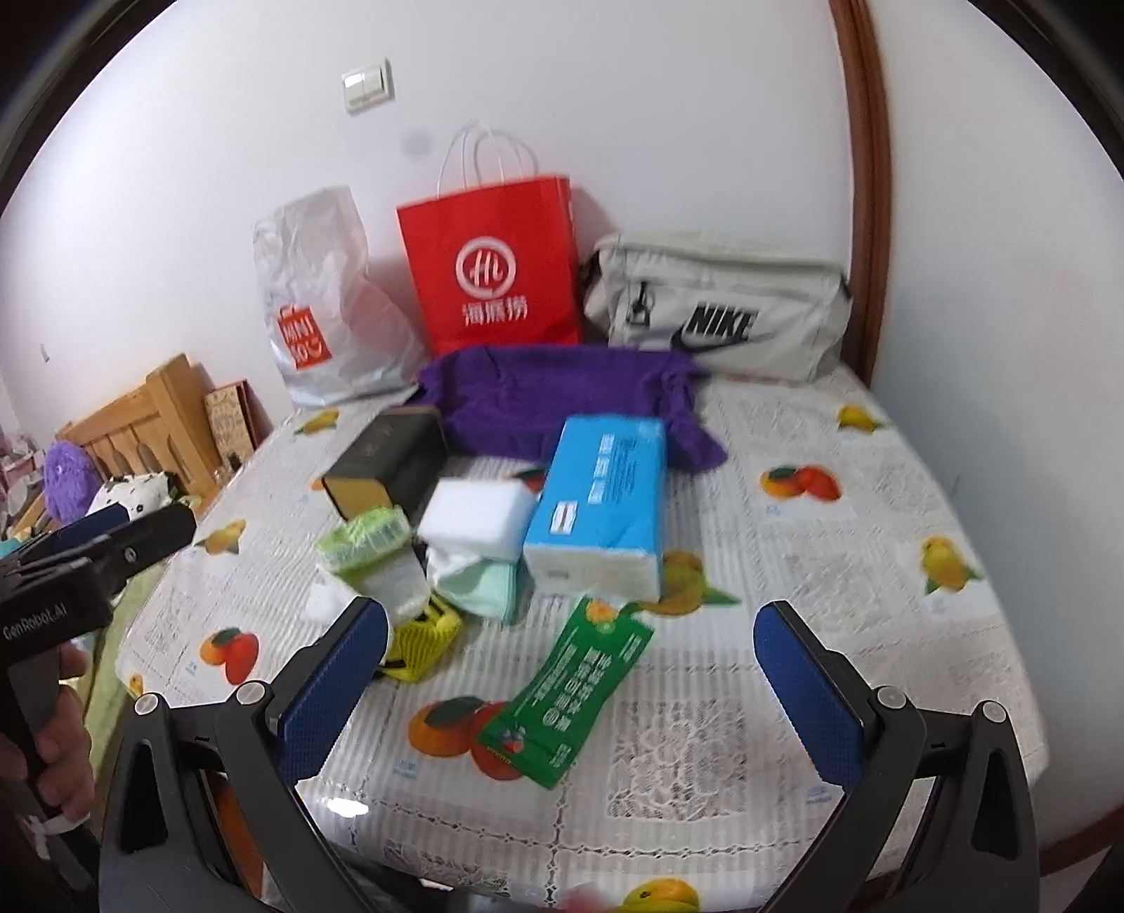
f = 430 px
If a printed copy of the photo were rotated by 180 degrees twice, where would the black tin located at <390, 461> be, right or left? left
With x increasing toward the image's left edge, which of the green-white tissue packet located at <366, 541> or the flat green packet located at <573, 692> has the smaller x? the flat green packet
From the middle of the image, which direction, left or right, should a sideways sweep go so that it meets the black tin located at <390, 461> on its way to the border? left
